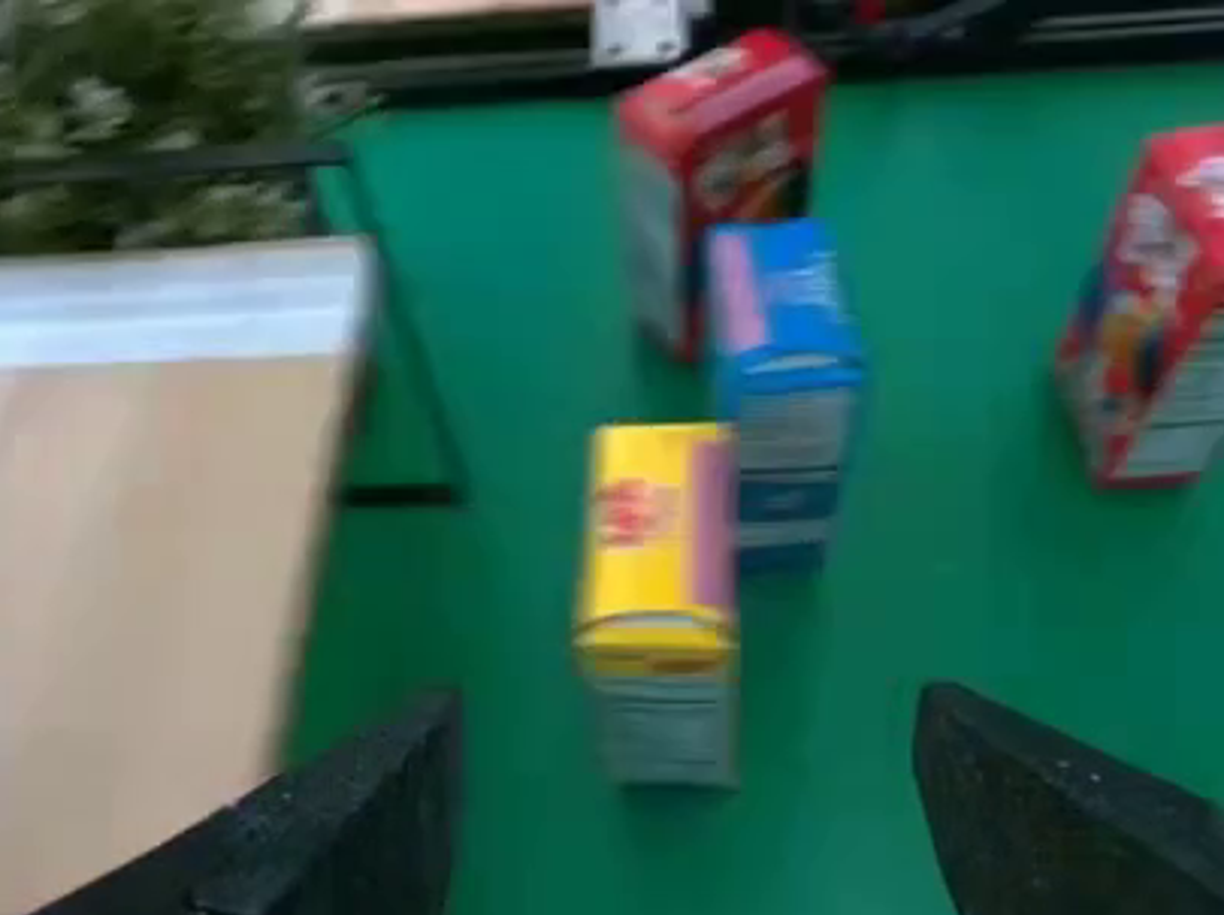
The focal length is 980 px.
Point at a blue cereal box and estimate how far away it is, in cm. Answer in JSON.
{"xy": [787, 345], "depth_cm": 30.1}
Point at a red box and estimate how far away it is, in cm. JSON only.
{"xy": [720, 119], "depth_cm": 36.7}
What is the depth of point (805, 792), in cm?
35.6
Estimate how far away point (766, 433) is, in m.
0.320
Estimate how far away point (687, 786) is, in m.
0.360
